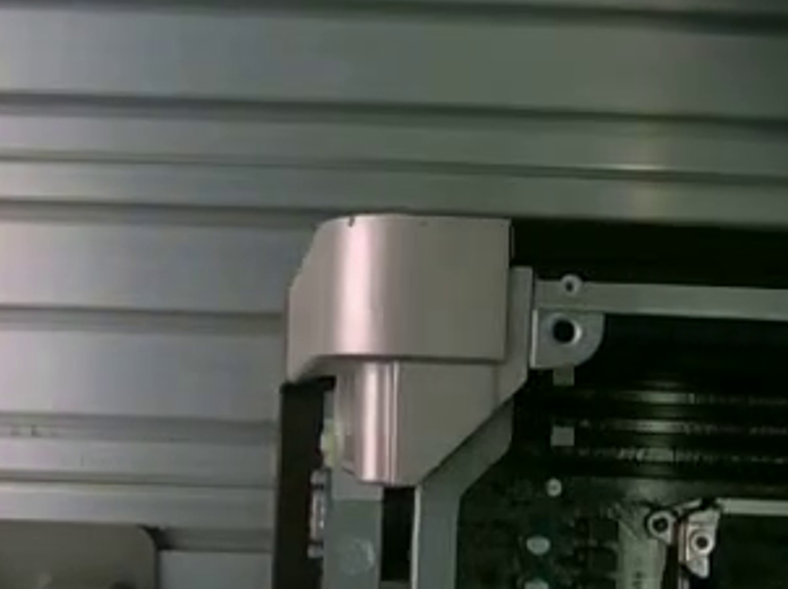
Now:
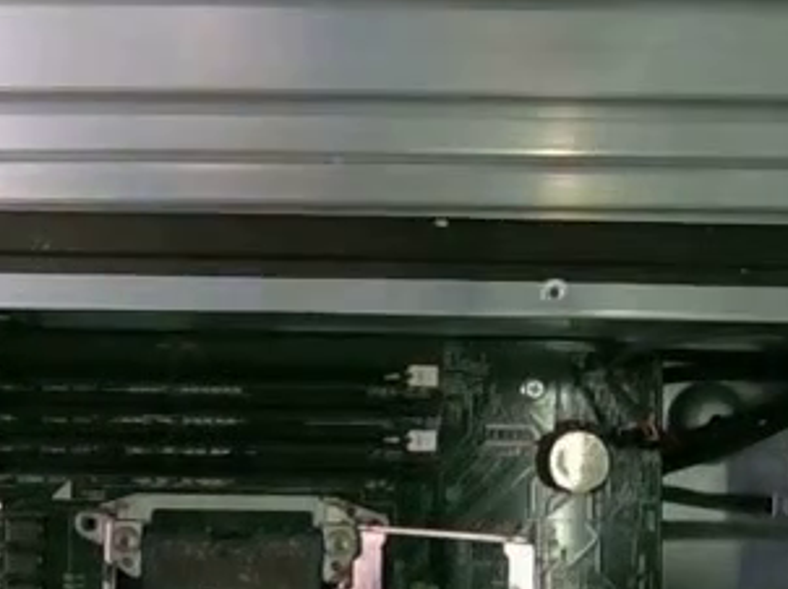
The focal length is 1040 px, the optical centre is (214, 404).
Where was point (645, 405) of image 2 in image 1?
out of view
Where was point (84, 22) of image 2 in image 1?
[624, 47]
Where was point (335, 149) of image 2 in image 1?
out of view
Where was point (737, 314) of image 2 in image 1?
out of view
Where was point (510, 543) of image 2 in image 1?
out of view
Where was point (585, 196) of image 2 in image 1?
out of view
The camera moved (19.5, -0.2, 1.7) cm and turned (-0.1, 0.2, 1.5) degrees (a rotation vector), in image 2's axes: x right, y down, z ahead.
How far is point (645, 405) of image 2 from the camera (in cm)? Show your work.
In image 1: out of view, so can't triangulate
Depth: about 34.3 cm
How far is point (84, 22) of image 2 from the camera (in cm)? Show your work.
In image 1: (624, 47)
Lens distortion: small
Corrected for the turn = (624, 47) rotated by (0.1, -0.2, -1.5) degrees = (611, 35)
Shift in x = 611 - 84 = 527 px
Pixels from centre = 611 - 214 = 397 px
Depth = (focal length * move right - pixels from centre * move ahead) / shift = (1040 * 19.5 - 397 * 1.7) / 527 = (20280 - 674.9) / 527 = 19605.1 / 527 = 37.2 cm
